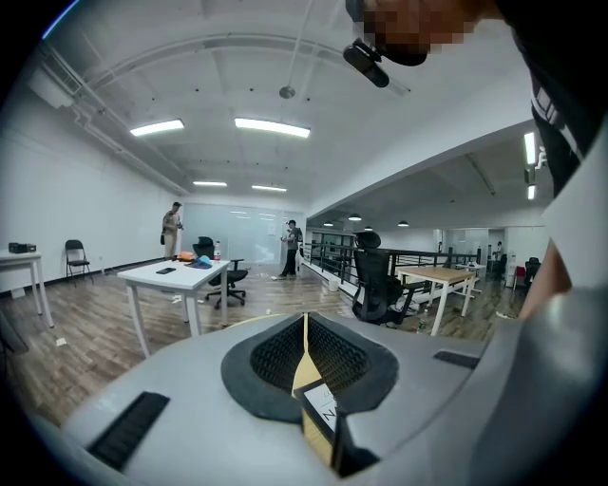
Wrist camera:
**Question:** Find the real distance, not the image one, between pixel (341,211) and pixel (401,297). In centimetres, please. Don't use digits.
**Answer:** five hundred forty-two centimetres

**Question:** Quick sanity check: pixel (409,189) more than 700 centimetres out from the camera? Write 1 for yes and 0 for no.
**Answer:** 0

**Question:** Which one is closer to the lens, pixel (341,211) or pixel (328,194), in this image?
**Answer:** pixel (328,194)

**Question:** Which is closer: pixel (212,173), pixel (372,121)?
**Answer:** pixel (372,121)

**Question:** Tell me the distance from the camera to pixel (256,194). In centimetres, please. Don't use digits.
**Answer:** five hundred eighty-one centimetres

**Question:** Tell me the distance between pixel (372,121) and pixel (328,194). In centimetres, please. Don't use digits.
**Answer:** two hundred thirty-five centimetres

**Question:** i need the depth for pixel (401,297)
In centimetres, please. Don't use digits.
**Answer:** one hundred eighteen centimetres

**Question:** how far pixel (212,173) from pixel (256,194)
In centimetres, please. Don't use digits.
**Answer:** two hundred seven centimetres

